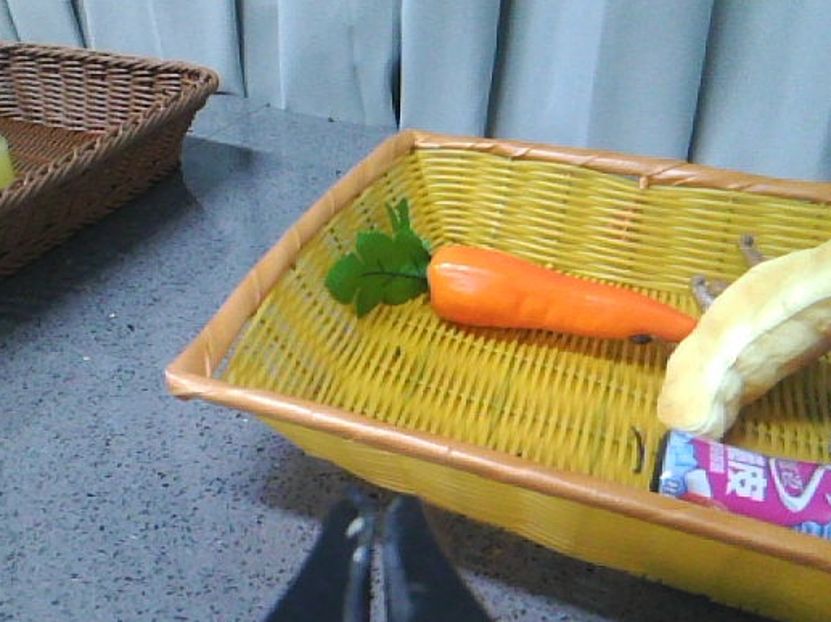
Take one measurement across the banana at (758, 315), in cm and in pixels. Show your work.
Real span ≈ 4.9 cm
Edge pixels: (735, 282), (796, 367)
Span in pixels = √((796 - 735)² + (367 - 282)²) = 105 px
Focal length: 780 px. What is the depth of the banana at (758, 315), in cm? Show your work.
Distance = focal length × real span / span in pixels = 780 × 4.9 / 105 = 36.4 cm
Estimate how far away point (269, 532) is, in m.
0.31
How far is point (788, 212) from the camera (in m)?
0.43
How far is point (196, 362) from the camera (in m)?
0.30
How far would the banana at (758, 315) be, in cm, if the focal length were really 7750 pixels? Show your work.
Distance = focal length × real span / span in pixels = 7750 × 4.9 / 105 = 361.7 cm
